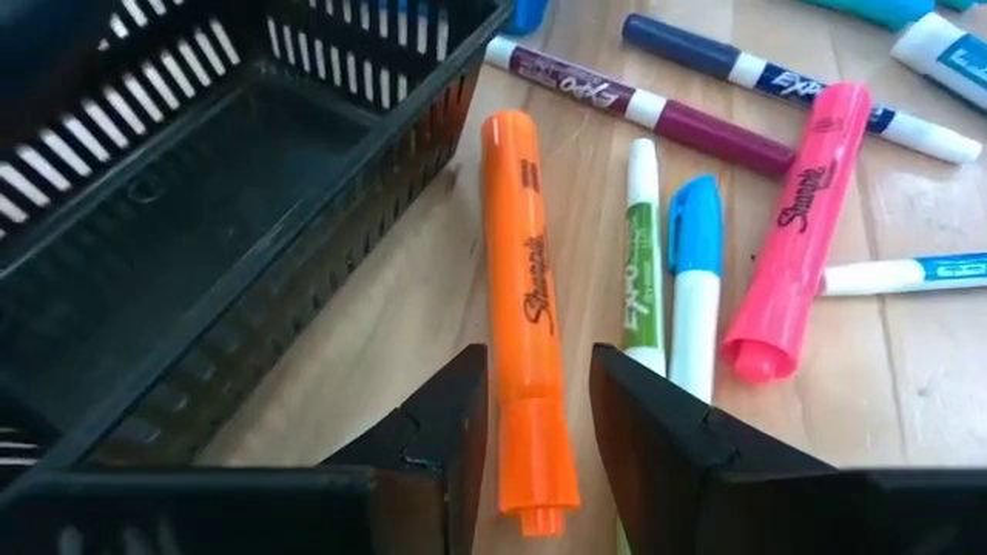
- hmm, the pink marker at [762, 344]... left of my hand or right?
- right
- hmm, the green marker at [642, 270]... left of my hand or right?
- right
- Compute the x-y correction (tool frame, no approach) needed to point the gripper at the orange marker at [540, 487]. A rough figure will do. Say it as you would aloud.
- zero centimetres to the left / two centimetres down
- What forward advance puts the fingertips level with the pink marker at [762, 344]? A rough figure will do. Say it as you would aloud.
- two centimetres
